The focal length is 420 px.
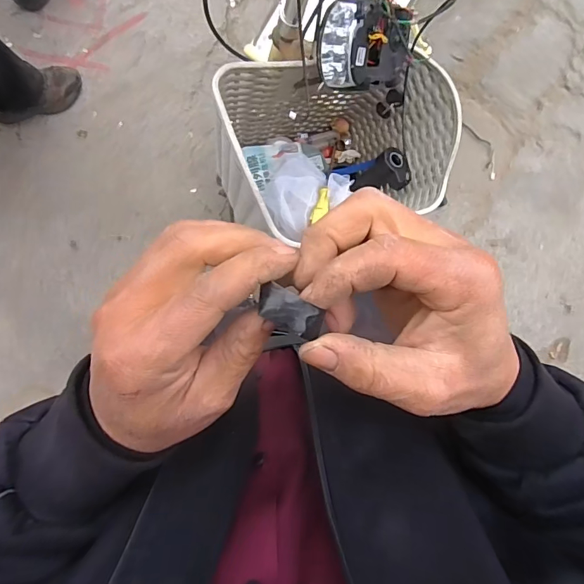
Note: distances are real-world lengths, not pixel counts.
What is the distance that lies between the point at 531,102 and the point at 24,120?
1.562m

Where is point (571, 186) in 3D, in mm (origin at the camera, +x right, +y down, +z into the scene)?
(948, -358, 1432)

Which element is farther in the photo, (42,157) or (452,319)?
(42,157)

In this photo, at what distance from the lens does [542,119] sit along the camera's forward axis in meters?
1.388

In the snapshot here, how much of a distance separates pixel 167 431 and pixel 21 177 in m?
1.351

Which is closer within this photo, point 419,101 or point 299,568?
point 299,568

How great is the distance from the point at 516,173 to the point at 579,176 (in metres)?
0.233

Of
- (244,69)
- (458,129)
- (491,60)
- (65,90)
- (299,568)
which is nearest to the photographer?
(299,568)

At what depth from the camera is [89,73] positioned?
4.011ft

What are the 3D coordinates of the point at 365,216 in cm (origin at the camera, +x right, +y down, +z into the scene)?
(3.3, -3.4, 19.1)

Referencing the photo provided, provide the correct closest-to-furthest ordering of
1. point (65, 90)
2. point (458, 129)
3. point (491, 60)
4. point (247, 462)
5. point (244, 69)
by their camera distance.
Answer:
1. point (247, 462)
2. point (244, 69)
3. point (458, 129)
4. point (65, 90)
5. point (491, 60)

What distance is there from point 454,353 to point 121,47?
139.3 centimetres

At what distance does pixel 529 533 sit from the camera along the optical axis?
26.5 cm

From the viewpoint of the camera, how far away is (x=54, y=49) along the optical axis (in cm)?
120.0

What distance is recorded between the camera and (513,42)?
1358 mm

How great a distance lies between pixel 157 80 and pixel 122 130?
185 mm

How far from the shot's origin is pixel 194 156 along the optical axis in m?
1.304

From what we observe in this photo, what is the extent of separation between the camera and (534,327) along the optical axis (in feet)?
4.847

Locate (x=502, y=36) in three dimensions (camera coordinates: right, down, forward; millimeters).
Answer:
(676, -820, 1353)

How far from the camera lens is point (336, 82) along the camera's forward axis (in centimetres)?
57.0

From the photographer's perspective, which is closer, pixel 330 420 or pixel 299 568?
pixel 299 568

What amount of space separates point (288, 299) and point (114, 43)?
137.0 centimetres

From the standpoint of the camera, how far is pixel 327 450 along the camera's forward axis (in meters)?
0.269
